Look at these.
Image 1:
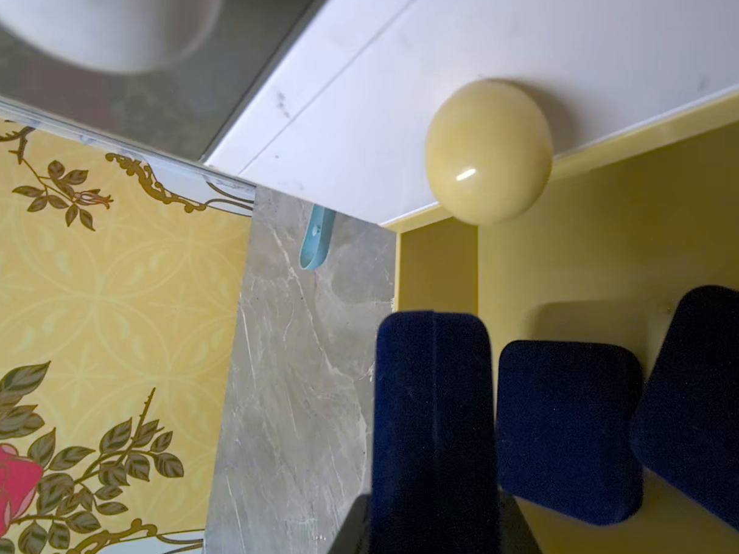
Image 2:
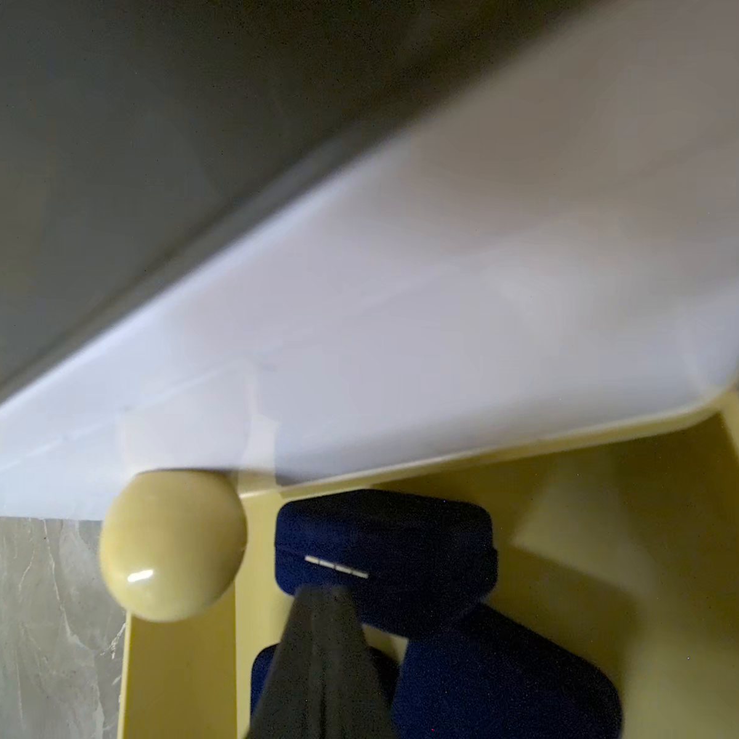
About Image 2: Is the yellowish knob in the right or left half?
Left.
